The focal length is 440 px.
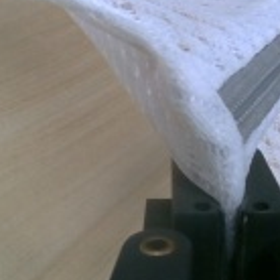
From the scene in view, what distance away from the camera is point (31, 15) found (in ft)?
0.54

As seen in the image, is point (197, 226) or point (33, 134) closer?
point (197, 226)

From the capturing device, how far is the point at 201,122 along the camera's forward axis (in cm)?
9.0

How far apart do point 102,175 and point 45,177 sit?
0.069ft

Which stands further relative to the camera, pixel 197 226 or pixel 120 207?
pixel 120 207

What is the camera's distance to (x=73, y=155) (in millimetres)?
154

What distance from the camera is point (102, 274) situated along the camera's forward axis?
146 millimetres

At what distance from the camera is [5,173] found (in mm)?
139

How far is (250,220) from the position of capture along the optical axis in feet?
0.25

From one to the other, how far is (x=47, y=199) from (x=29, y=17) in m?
0.07

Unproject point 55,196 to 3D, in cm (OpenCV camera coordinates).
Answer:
(-2.7, 1.8, 14.6)

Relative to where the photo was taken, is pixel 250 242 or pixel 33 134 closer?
pixel 250 242

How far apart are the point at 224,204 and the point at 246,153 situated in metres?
0.01

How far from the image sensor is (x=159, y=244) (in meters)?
0.07

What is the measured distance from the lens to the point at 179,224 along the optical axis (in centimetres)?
7.8

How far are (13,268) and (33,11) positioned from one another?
0.09 meters

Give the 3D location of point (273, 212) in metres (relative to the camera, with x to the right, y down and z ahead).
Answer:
(0.024, 0.013, 0.076)

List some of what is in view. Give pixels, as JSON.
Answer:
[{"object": "white mesh", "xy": [228, 108]}]
